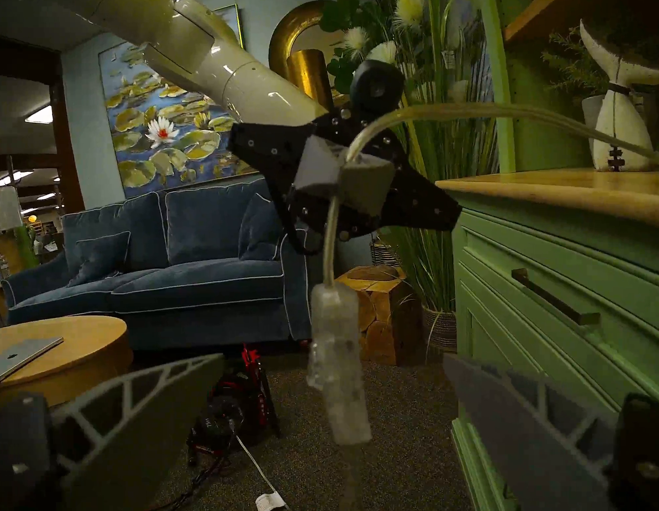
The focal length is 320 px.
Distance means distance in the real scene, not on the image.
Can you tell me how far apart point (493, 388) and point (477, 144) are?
1.26m

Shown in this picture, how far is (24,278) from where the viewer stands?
6.050ft

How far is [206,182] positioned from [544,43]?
7.463 feet

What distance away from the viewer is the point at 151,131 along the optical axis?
2.36 m

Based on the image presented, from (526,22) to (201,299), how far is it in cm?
153.6

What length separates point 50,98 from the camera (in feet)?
7.67

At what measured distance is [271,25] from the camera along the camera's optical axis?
6.955ft

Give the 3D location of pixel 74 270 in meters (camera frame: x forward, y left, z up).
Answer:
(2.063, 1.798, -0.092)

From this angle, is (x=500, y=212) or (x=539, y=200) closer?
(x=539, y=200)

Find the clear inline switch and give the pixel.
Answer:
(340, 372)

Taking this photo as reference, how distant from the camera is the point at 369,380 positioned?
1.30m

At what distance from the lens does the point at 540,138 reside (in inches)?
26.66

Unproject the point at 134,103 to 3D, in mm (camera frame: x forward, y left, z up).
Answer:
(2327, 1515, 1197)

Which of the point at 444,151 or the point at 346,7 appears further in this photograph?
the point at 346,7

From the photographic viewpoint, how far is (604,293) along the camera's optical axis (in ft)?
0.83

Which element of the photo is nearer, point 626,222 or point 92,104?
point 626,222

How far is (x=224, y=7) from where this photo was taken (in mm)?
2115

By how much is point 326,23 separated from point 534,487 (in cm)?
218.2
